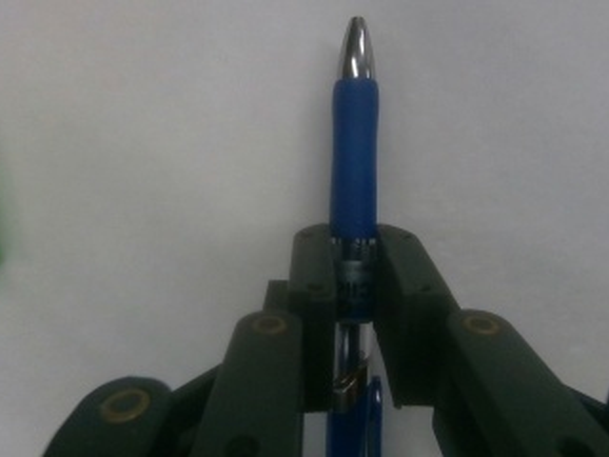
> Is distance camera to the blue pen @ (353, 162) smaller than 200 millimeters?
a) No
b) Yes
b)
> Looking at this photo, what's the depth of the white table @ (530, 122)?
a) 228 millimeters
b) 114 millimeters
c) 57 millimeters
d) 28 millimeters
b)
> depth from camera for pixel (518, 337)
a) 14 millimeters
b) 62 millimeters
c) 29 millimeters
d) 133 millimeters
b)
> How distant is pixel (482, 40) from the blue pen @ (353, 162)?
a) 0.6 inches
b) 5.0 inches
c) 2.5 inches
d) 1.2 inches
c)
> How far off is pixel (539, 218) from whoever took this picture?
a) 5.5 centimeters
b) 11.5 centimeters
b)
